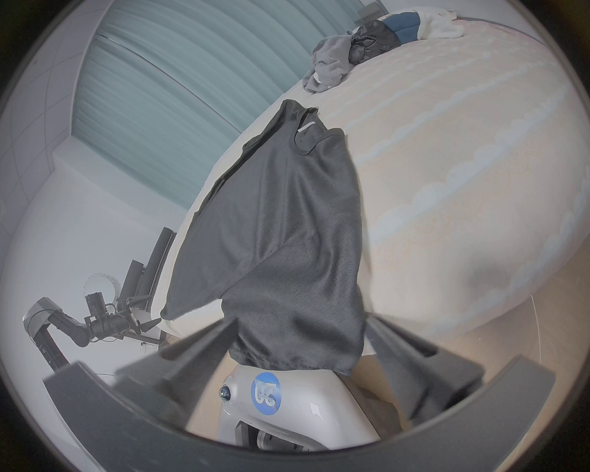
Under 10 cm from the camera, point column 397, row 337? Yep.
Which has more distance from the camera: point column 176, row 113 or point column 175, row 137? The farther one is point column 175, row 137.
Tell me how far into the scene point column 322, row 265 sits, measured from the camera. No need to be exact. Maybe 11 cm.
